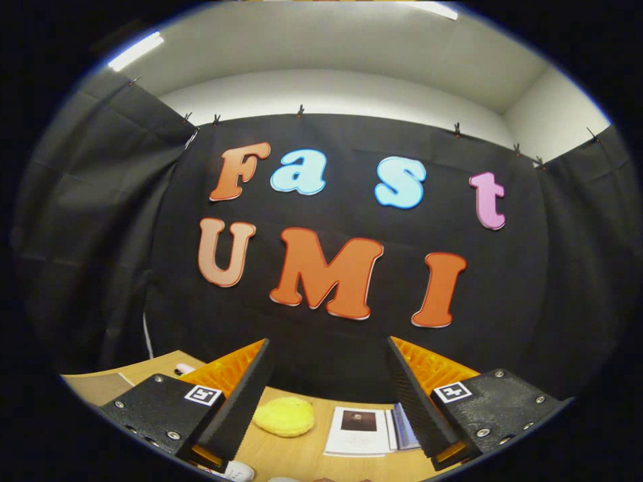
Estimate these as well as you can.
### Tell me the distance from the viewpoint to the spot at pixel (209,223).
about 39.2 in

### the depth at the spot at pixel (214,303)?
about 34.9 in

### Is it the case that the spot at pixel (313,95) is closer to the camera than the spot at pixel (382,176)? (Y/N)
N

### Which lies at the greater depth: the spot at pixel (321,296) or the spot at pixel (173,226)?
the spot at pixel (173,226)

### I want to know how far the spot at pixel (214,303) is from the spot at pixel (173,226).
about 22.1 in

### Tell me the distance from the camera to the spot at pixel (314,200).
about 36.0 in

